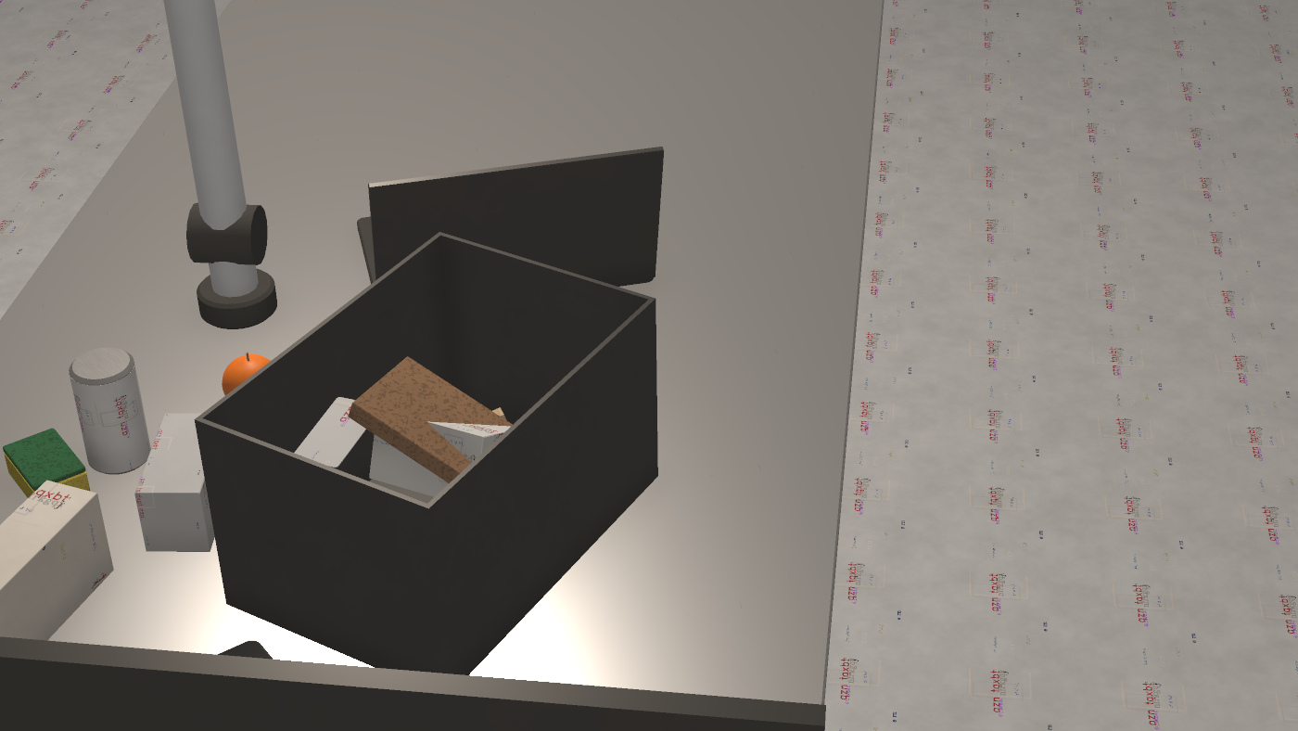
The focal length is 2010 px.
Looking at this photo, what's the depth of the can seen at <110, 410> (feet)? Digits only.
6.8
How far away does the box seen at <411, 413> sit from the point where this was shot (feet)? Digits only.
6.2
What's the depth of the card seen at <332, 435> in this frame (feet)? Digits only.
6.2
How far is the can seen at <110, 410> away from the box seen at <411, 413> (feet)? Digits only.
1.2
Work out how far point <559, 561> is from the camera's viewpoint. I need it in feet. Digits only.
6.4
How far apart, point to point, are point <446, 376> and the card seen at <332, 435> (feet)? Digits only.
0.9
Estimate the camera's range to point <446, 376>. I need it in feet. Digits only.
7.1
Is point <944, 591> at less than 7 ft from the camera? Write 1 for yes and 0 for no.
0
